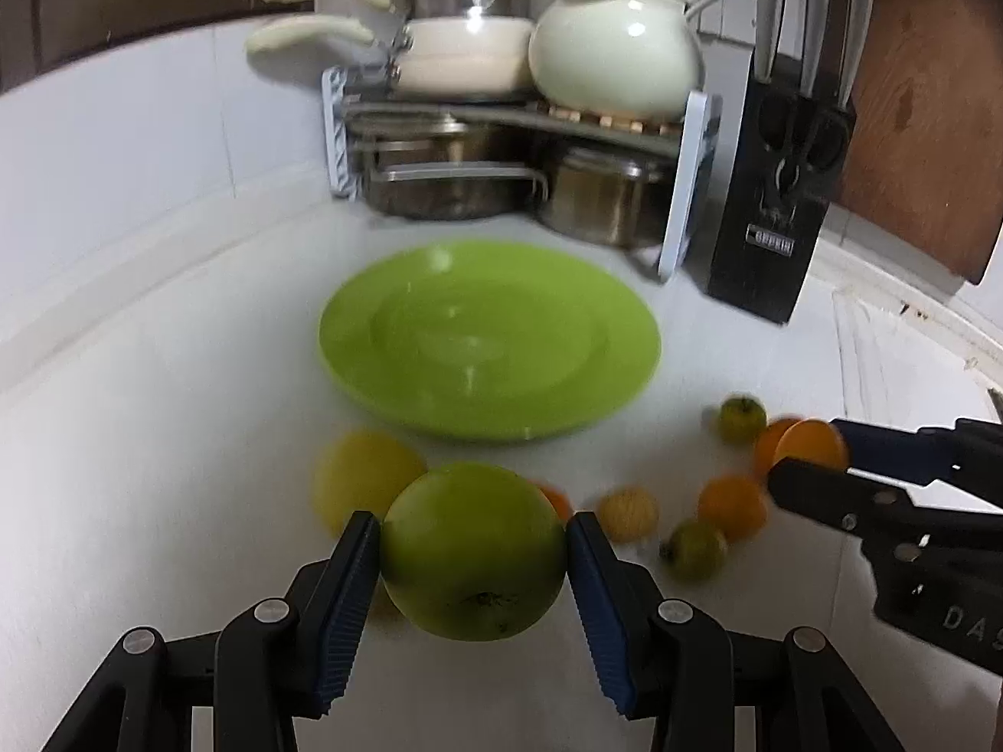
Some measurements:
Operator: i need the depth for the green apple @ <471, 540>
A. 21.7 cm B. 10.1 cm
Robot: B
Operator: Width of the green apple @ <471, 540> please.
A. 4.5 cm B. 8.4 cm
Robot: A
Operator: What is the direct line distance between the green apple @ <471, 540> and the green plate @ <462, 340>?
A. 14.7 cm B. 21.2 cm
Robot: B
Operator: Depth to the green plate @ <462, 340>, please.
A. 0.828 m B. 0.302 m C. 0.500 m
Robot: B
